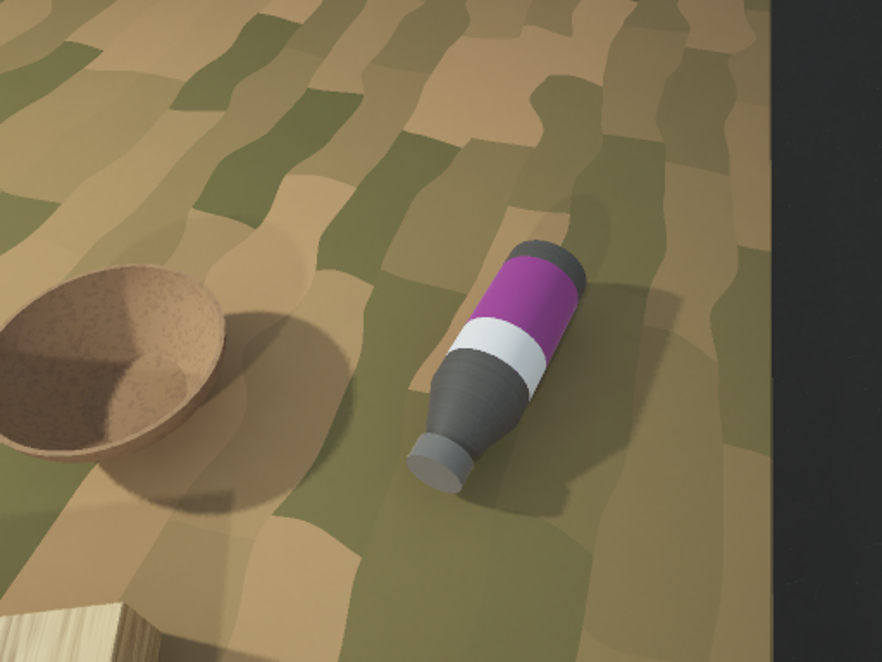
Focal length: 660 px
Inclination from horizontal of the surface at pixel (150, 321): 48°
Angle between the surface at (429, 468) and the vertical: 1°
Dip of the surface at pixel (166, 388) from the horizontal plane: 0°
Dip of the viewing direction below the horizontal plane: 51°
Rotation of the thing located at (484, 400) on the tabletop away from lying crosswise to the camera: 63°
